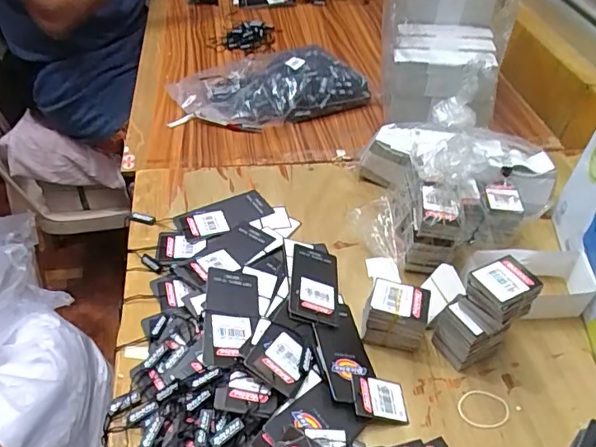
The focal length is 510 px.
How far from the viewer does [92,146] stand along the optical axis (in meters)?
1.141

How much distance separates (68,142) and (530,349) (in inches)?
40.94

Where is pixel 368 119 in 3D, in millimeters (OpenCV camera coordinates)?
(107, -159, 802)

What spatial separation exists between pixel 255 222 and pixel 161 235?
0.104 m

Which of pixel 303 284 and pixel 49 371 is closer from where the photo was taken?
pixel 303 284

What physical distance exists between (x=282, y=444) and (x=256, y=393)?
4.5 cm

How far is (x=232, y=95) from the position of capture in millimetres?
746

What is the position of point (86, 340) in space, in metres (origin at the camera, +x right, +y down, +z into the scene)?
(-0.438, 0.243, 1.040)

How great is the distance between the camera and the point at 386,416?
1.389 ft

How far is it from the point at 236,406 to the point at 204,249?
0.193 m

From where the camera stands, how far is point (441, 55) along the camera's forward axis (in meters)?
0.640

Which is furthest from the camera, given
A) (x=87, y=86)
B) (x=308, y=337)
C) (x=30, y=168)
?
(x=30, y=168)

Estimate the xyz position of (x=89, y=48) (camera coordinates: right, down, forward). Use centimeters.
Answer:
(-41.6, -34.9, 102.8)

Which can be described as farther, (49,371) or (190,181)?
(49,371)

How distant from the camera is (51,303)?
1056 mm

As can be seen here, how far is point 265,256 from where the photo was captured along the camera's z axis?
53.8 centimetres

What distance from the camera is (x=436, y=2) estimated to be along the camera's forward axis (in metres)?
0.700

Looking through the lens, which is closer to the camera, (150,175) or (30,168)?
(150,175)

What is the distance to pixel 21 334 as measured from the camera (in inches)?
37.91

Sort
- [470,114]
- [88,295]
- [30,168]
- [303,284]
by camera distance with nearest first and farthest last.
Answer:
[303,284], [470,114], [30,168], [88,295]

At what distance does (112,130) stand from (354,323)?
763 mm

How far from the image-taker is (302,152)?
70.0cm

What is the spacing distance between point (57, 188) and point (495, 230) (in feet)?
3.382
